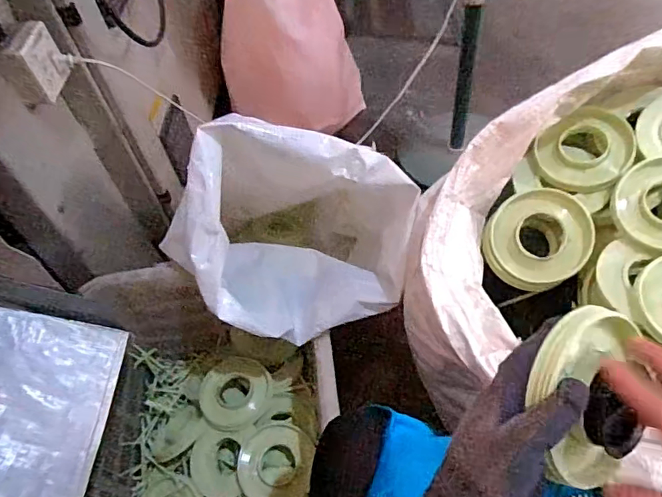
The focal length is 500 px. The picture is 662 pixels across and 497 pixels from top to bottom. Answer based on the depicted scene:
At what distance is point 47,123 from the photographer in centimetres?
79.9

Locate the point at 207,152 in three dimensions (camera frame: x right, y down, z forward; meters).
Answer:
(-0.171, -0.133, 0.688)

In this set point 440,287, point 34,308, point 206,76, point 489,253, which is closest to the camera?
point 440,287

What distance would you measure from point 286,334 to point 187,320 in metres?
0.39

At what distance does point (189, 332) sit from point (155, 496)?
33.5cm

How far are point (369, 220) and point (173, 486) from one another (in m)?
0.67

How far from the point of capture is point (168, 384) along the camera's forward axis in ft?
3.43

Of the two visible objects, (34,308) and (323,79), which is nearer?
(34,308)

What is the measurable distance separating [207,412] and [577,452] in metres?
0.66

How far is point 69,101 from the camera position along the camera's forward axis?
82.4cm

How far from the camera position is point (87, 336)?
844 millimetres

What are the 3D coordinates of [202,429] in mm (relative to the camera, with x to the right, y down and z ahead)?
(-227, 320, 881)

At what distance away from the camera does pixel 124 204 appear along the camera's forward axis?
0.99m

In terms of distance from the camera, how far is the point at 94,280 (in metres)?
0.94

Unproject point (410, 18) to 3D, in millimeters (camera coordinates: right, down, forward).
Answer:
(300, -865, 1874)

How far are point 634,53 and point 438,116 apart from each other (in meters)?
0.97

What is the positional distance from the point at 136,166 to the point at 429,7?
4.409ft

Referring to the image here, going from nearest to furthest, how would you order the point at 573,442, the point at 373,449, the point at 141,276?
1. the point at 573,442
2. the point at 373,449
3. the point at 141,276

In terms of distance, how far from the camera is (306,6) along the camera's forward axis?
1118mm

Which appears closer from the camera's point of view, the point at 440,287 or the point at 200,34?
the point at 440,287

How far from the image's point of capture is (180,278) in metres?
1.04

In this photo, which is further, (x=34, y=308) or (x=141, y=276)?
(x=141, y=276)

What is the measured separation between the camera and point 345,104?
1.41 meters
